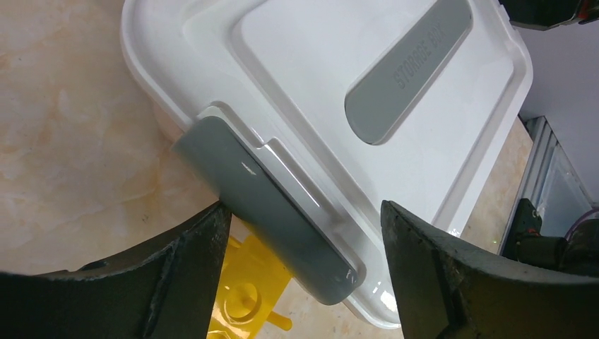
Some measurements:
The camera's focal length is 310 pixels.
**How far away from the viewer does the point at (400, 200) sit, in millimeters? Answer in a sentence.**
The point at (400, 200) lies at roughly 170mm from the camera.

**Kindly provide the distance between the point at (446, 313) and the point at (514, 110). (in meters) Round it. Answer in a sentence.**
As the crow flies, the point at (446, 313) to the point at (514, 110) is 0.24m.

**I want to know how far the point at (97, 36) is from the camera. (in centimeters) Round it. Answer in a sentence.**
In camera coordinates, the point at (97, 36) has a depth of 24cm.

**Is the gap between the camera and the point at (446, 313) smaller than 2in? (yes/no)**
No

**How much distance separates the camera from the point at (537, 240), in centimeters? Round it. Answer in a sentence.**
The point at (537, 240) is at a depth of 49cm.

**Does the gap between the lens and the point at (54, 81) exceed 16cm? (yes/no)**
Yes

